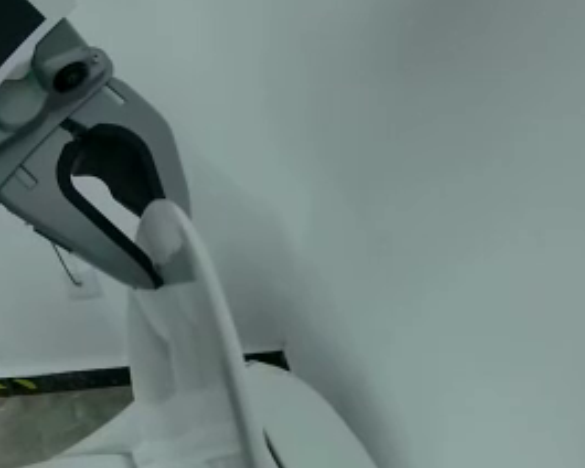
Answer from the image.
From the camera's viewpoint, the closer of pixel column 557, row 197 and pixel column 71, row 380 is pixel column 557, row 197.
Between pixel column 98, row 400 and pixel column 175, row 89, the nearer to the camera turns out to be pixel column 175, row 89.
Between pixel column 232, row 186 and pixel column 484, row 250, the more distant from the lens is pixel column 232, row 186.
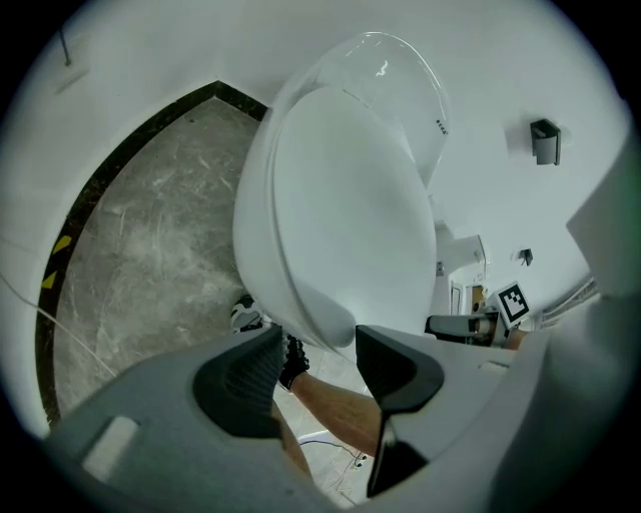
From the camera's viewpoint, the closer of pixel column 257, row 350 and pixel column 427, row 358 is pixel column 427, row 358.
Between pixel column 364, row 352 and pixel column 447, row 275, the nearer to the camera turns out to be pixel column 364, row 352.
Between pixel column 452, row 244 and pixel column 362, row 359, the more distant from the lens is pixel column 452, row 244.
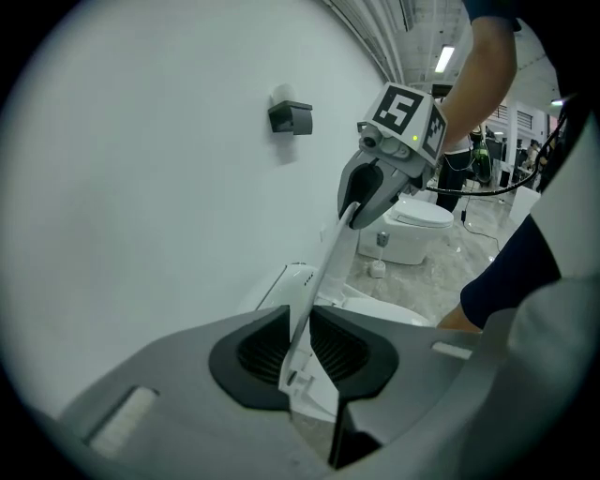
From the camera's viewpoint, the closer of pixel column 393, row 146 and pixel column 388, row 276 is pixel column 393, row 146.
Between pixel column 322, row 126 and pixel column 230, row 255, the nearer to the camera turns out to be pixel column 230, row 255.
